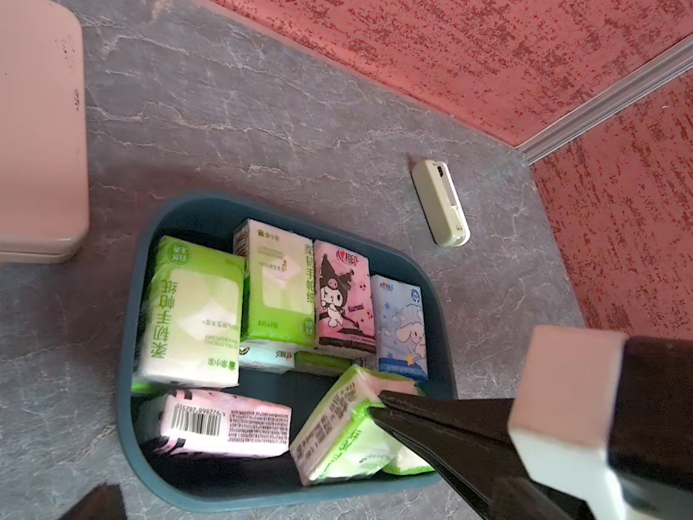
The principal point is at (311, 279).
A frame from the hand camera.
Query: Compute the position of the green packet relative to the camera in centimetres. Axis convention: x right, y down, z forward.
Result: (1.4, 7.7, 20.7)
